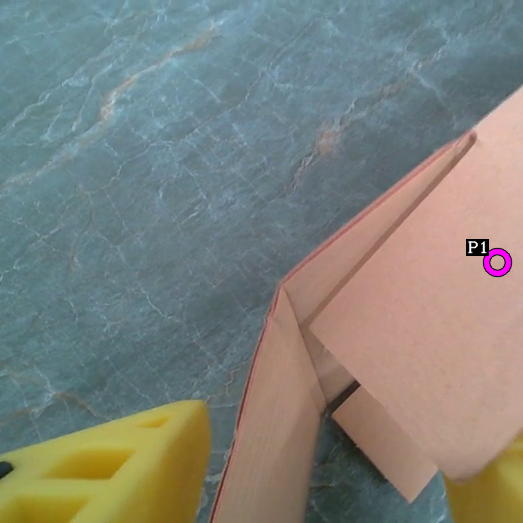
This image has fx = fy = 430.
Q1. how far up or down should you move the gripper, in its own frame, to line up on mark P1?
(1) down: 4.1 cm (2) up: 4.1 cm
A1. (2)

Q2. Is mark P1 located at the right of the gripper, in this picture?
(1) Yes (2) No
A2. (1)

